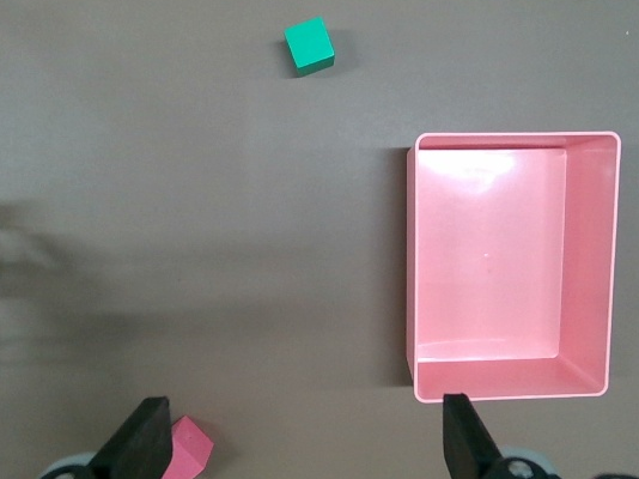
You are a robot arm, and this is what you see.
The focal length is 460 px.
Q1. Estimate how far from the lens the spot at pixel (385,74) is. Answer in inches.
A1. 23.8 inches

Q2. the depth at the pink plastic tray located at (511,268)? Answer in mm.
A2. 637 millimetres

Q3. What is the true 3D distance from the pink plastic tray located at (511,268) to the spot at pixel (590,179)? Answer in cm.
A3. 15.5 centimetres

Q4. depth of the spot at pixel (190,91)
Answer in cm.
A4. 60.8 centimetres

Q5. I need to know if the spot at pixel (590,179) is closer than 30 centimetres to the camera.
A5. Nope

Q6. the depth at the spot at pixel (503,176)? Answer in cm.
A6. 62.1 centimetres

